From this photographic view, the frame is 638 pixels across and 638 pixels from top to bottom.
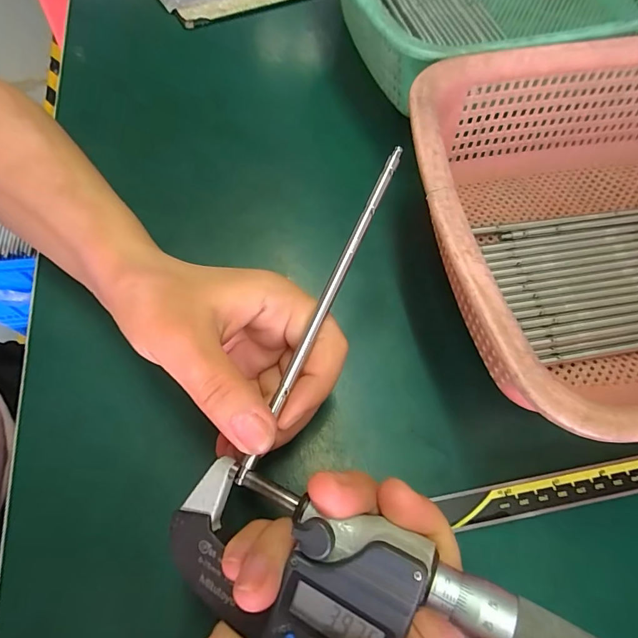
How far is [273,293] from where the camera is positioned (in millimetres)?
175

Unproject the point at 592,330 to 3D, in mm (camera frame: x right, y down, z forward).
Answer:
(154, 7, 228)

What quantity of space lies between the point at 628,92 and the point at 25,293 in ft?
3.108

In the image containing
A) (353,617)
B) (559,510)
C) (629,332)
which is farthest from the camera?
(629,332)

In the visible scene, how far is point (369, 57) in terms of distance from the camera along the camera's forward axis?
312 mm

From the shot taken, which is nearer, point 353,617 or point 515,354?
point 353,617

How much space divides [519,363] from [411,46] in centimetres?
19.8

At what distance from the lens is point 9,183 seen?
0.682ft

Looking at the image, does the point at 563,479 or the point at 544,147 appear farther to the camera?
the point at 544,147

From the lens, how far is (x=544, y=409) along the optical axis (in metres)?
0.150

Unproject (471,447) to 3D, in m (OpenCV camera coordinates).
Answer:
(0.082, 0.069, 0.218)

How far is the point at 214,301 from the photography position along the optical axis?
0.558ft

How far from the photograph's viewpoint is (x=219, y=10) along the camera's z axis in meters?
0.359

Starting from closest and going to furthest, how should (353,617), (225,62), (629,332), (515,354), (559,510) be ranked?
(353,617)
(515,354)
(559,510)
(629,332)
(225,62)

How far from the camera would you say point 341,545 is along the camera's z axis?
5.25 inches

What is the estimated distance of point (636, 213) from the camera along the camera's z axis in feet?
0.889

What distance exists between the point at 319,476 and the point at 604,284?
0.704ft

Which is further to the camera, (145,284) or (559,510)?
(559,510)

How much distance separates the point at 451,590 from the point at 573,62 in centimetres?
28.7

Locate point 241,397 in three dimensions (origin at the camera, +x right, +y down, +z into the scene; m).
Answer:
(-0.029, 0.029, 0.151)

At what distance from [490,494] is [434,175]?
15.8 centimetres

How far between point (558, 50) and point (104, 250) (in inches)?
10.93

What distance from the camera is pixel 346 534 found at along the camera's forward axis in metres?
0.135
